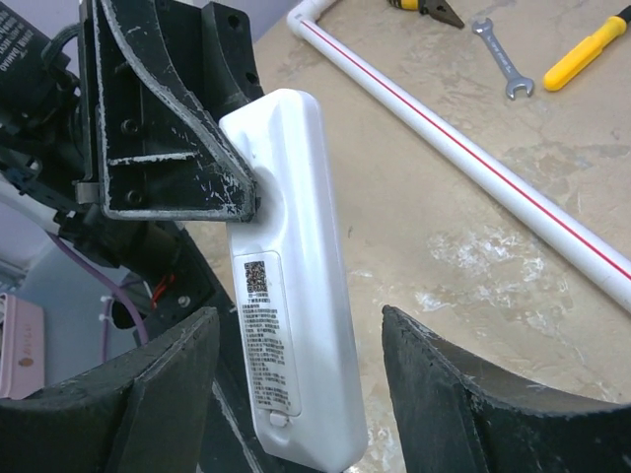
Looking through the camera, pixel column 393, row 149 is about 0.457 metres away.
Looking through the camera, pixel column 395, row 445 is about 0.314 metres away.
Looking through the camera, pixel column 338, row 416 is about 0.140 metres away.
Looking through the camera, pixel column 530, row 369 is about 0.299 metres away.
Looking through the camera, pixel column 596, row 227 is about 0.325 metres away.
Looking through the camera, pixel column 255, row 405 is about 0.157 metres away.
